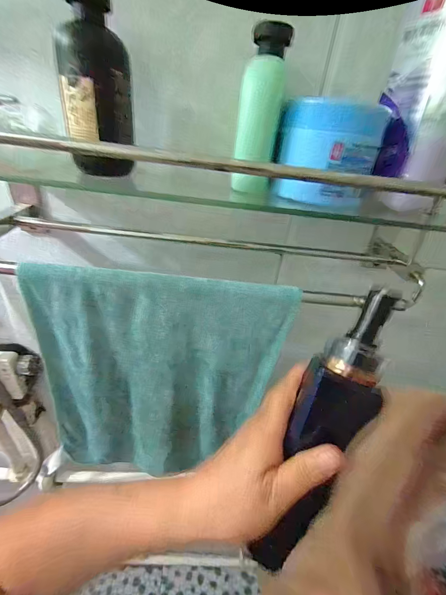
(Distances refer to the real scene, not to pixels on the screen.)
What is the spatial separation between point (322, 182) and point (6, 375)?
592 millimetres

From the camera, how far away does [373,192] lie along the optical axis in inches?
11.31

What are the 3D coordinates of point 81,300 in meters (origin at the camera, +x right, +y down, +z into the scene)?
(-0.168, 0.003, 0.320)

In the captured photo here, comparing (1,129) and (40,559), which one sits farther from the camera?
(1,129)

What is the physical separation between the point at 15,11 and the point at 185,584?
1585 mm

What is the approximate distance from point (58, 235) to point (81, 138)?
0.189 metres

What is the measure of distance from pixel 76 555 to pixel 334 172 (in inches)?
16.29

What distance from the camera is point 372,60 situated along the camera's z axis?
11.34 inches

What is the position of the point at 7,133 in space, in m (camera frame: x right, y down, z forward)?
(-0.197, -0.149, 0.247)

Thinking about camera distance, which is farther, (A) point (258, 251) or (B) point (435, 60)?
(A) point (258, 251)

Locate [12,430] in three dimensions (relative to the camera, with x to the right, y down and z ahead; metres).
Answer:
(-0.480, 0.304, 0.616)

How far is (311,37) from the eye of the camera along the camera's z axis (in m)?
0.289

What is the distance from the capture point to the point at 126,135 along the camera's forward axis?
0.924 ft

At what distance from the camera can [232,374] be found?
0.381 metres

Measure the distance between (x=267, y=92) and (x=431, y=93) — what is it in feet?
0.491

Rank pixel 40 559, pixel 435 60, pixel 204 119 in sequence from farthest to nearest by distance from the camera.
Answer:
pixel 204 119, pixel 435 60, pixel 40 559

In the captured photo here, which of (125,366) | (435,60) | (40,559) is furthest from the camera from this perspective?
(125,366)

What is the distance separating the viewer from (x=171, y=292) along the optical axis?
31.1 centimetres

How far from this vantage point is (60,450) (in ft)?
1.503

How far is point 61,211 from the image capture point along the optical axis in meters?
0.380

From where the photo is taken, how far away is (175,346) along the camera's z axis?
354mm

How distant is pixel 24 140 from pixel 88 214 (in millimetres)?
134

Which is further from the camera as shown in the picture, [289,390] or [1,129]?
[1,129]
